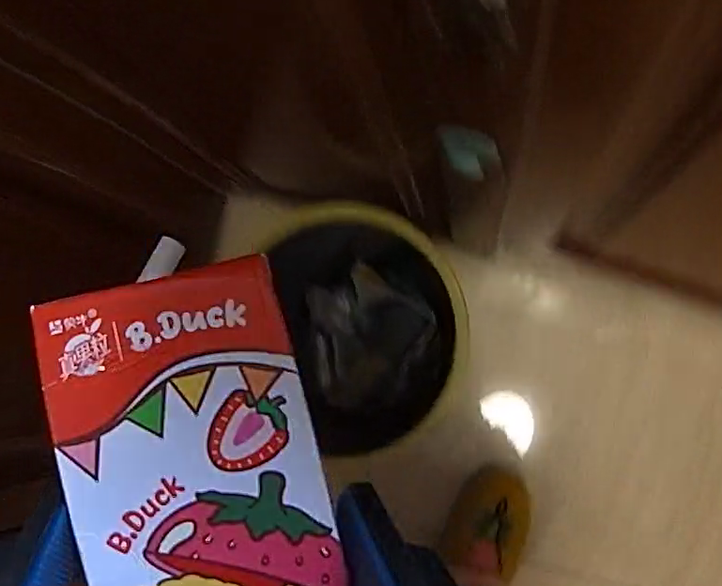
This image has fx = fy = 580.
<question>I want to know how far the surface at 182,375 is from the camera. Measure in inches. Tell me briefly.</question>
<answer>The surface at 182,375 has a depth from the camera of 4.1 in.</answer>
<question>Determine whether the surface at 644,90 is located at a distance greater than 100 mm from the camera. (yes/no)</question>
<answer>yes</answer>
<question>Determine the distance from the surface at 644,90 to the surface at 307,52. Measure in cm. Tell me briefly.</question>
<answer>The distance of the surface at 644,90 from the surface at 307,52 is about 17.0 cm.</answer>
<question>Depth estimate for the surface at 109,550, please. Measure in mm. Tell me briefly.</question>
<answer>Along the camera's viewing axis, the surface at 109,550 is 90 mm out.</answer>
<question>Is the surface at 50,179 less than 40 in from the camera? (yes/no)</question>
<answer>yes</answer>
